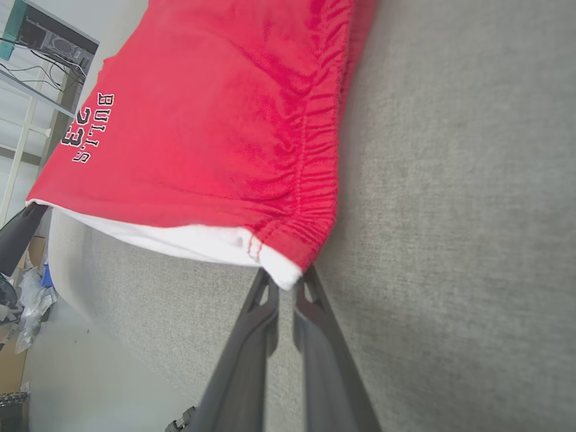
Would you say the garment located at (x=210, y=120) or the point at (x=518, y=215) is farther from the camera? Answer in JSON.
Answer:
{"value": "garment located at (x=210, y=120)"}
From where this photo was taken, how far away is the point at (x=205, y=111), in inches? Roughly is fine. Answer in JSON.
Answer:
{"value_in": 6}
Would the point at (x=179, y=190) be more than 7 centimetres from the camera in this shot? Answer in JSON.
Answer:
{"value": true}
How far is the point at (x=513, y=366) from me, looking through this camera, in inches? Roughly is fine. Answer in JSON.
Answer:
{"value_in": 3}
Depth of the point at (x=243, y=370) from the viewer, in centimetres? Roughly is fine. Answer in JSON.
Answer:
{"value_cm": 6}
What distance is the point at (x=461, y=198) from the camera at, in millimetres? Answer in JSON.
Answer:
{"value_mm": 90}
